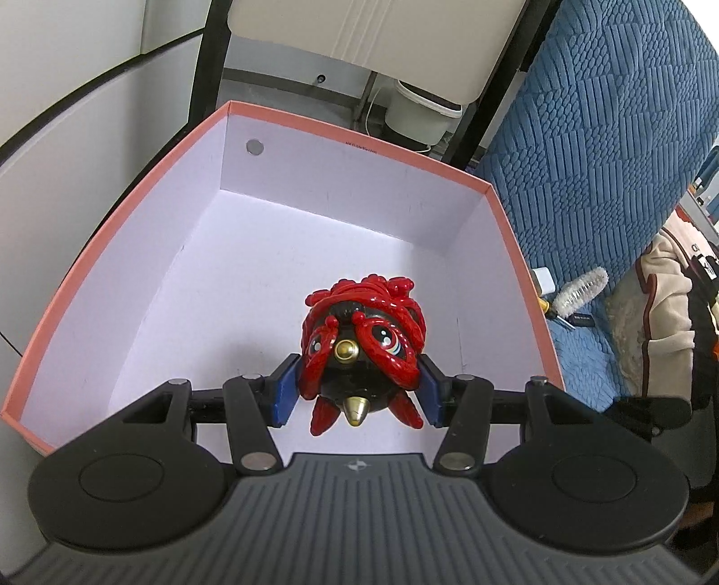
Locate a pink box with one point. Answer: (135, 252)
Guess how far pixel (165, 506) is from the lens. [centimetres] Answer: about 4.2cm
Can you tell me whether pixel (474, 249) or pixel (533, 256) is closer to the camera? Answer: pixel (474, 249)
